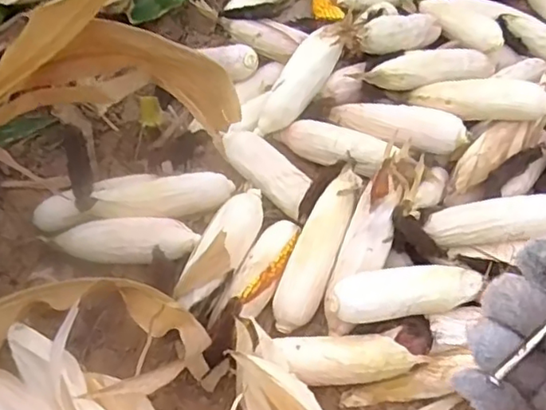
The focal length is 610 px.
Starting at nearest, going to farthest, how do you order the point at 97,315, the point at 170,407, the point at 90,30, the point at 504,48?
the point at 90,30 → the point at 170,407 → the point at 97,315 → the point at 504,48

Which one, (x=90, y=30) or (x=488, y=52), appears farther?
(x=488, y=52)

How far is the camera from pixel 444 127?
2.878ft

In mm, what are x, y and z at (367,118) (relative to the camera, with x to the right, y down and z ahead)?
(136, -125, 888)

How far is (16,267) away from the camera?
0.88 m

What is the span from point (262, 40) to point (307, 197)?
0.974 feet

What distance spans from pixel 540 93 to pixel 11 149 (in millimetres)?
771

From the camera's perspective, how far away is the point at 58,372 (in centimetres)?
62.8

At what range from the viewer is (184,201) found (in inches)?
33.72

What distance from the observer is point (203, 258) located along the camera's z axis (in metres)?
0.76

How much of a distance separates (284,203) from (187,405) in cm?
29.4

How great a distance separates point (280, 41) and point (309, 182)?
0.26m

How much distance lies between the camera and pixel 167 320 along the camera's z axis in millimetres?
662

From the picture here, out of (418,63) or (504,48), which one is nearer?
(418,63)

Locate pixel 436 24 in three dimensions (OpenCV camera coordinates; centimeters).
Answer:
(27.5, -30.4, 103.1)

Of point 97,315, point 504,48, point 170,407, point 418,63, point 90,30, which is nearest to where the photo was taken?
point 90,30

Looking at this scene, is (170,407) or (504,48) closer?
(170,407)

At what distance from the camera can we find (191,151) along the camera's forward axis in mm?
951

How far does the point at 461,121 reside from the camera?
0.88 metres

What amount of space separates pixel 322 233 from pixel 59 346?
338 millimetres

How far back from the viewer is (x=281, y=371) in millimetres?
650

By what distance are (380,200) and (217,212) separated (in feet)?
0.75

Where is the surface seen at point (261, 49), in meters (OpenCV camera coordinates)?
(-0.018, -0.248, 0.979)
